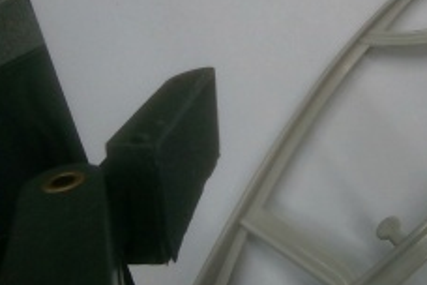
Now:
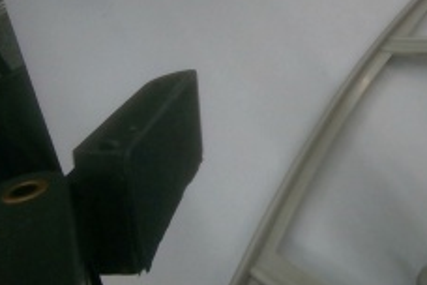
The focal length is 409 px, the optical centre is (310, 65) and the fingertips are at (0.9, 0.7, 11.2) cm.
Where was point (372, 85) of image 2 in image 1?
[351, 72]
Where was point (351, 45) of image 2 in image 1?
[334, 37]
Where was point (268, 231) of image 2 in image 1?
[256, 191]
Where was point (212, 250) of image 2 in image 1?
[208, 206]
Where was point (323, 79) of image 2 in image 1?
[309, 65]
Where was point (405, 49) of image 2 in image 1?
[382, 42]
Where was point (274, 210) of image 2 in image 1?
[261, 173]
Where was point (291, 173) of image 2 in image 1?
[277, 144]
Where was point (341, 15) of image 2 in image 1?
[328, 11]
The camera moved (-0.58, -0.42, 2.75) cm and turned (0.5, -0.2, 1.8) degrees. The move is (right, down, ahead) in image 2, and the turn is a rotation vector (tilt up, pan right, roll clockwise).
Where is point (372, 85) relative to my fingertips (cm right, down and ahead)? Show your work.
Same point in image 1: (351, 72)
Lens distortion: small
Corrected for the turn = (351, 72) rotated by (-0.5, 0.2, -1.8) degrees = (353, 74)
Disparity in x = 353 − 372 = -19 px
Pixels from centre = 353 − 310 = 43 px
Depth = (focal length × move right − pixels from centre × move ahead) ÷ disparity = (409 × (-0.58) − 43 × 2.75) ÷ (-19) = (-237.22 − 118.25) ÷ (-19) = -355.47 ÷ (-19) = 18.7 cm
Right of the camera = (x − centre x) × depth ÷ focal length = (372 − 310) × 18.7 ÷ 409 = 2.8 cm
Down from the camera = (y − centre y) × depth ÷ focal length = (85 − 65) × 18.7 ÷ 409 = 0.9 cm
Offset = (right, down, depth) − fingertips = (2.8, 0.9, 18.7) − (0.9, 0.7, 11.2) = (1.9, 0.2, 7.5) cm
Between the fingers? no
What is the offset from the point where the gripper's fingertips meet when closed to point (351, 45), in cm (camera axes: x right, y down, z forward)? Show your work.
Same point in image 1: (334, 37)
Lens distortion: small
Corrected for the turn = (334, 37) rotated by (-0.5, 0.2, -1.8) degrees = (335, 40)
Disparity in x = 335 − 351 = -16 px
Pixels from centre = 335 − 310 = 25 px
Depth = (focal length × move right − pixels from centre × move ahead) ÷ disparity = (409 × (-0.58) − 25 × 2.75) ÷ (-16) = (-237.22 − 68.75) ÷ (-16) = -305.97 ÷ (-16) = 19.1 cm
Right of the camera = (x − centre x) × depth ÷ focal length = (351 − 310) × 19.1 ÷ 409 = 1.9 cm
Down from the camera = (y − centre y) × depth ÷ focal length = (45 − 65) × 19.1 ÷ 409 = -0.9 cm
Offset = (right, down, depth) − fingertips = (1.9, -0.9, 19.1) − (0.9, 0.7, 11.2) = (1.0, -1.6, 7.9) cm
Between the fingers? no
